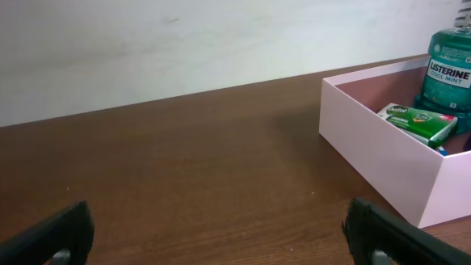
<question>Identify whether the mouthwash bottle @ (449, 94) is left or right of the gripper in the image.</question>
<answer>Right</answer>
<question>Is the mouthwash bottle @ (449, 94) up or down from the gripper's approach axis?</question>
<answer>Down</answer>
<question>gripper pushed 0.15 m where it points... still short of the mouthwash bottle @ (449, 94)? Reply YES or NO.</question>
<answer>YES</answer>
